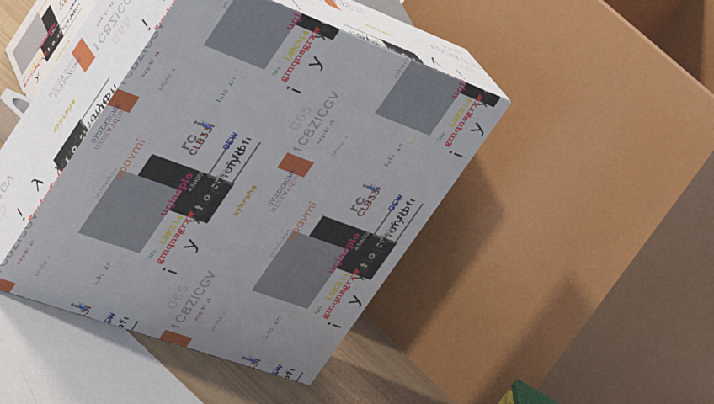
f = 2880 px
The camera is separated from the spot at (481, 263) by 5.1 feet.
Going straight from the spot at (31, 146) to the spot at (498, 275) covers 1.1 feet.
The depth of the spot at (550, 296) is 5.1 feet.
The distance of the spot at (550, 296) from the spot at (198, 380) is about 0.8 feet.
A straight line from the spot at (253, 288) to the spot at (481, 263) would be 0.7 feet long.
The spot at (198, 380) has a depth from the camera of 4.5 feet.
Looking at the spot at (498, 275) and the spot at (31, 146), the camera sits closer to the spot at (31, 146).
